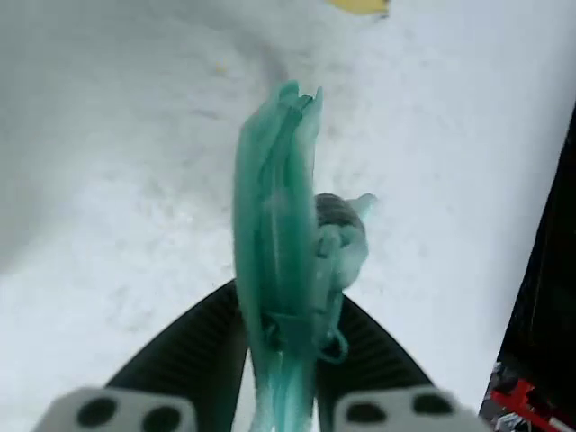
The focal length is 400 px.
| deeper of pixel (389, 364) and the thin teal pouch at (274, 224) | the thin teal pouch at (274, 224) |
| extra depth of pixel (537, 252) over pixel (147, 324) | 12 cm |
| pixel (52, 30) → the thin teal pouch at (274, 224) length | 18 cm |
